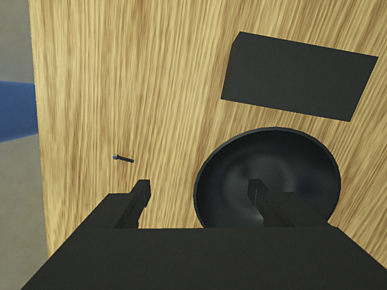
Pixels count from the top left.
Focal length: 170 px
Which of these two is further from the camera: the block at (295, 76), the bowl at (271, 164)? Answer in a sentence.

Of the block at (295, 76) and the bowl at (271, 164), the one sitting further away is the bowl.

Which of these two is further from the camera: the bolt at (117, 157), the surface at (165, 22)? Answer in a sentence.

Of the bolt at (117, 157) and the surface at (165, 22), the one sitting further away is the bolt at (117, 157).

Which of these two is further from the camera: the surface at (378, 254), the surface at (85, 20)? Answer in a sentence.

Of the surface at (378, 254) and the surface at (85, 20), the one sitting further away is the surface at (378, 254).

